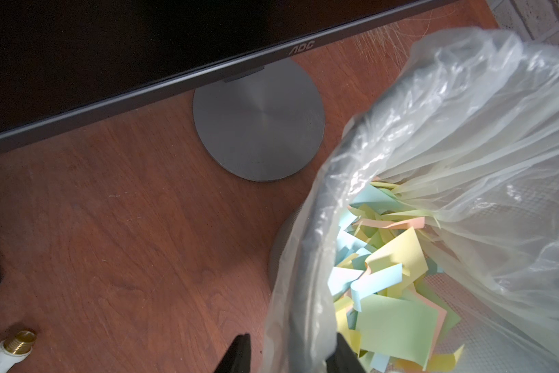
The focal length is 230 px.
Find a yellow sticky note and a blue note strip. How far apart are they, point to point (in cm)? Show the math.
Yellow sticky note: at (402, 251), depth ≈ 23.7 cm
Blue note strip: at (382, 279), depth ≈ 21.6 cm
Difference across the image ≈ 3.6 cm
Depth difference = 23.7 - 21.6 = 2.1 cm
Straight-line distance = √(difference across the image² + depth difference²) = √(3.6² + 2.1²) = 4.2 cm
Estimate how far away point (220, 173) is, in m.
0.322
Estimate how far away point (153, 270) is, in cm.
29.2
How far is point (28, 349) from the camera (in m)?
0.249
